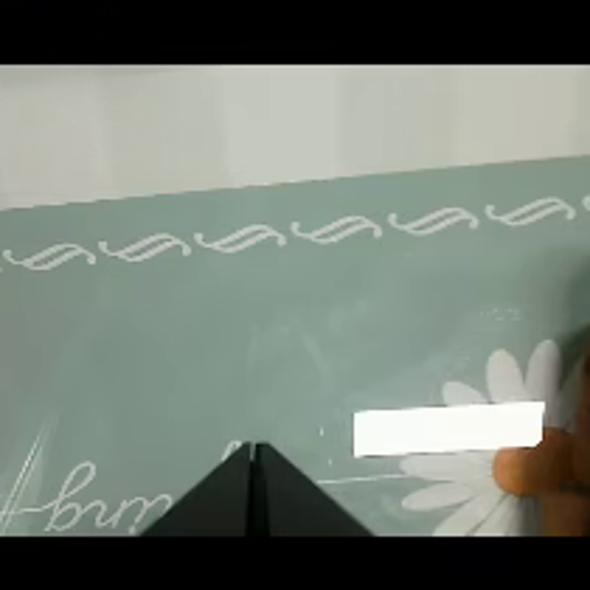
Quick check: how far is the spot at pixel (158, 279) from the spot at pixel (408, 304)?
1) 4.8 cm 2) 10.5 cm 3) 3.2 cm 4) 7.1 cm
2
please estimate depth for the spot at pixel (21, 293)
1) 25.5 cm 2) 12.4 cm
1
Does the spot at pixel (158, 279) lie farther from the camera than the spot at pixel (377, 439)?
1) Yes 2) No
2
I want to know how far the spot at pixel (307, 139) is from the camera.
1) 91.2 cm 2) 37.9 cm 3) 58.8 cm 4) 24.4 cm
4
depth from camera for the spot at pixel (408, 304)
1) 27.5 cm 2) 14.2 cm 3) 53.4 cm
1
Compute the norm of the vector from the spot at pixel (476, 276) to the spot at pixel (21, 119).
1) 18.7 cm 2) 70.9 cm 3) 9.6 cm 4) 36.4 cm
1
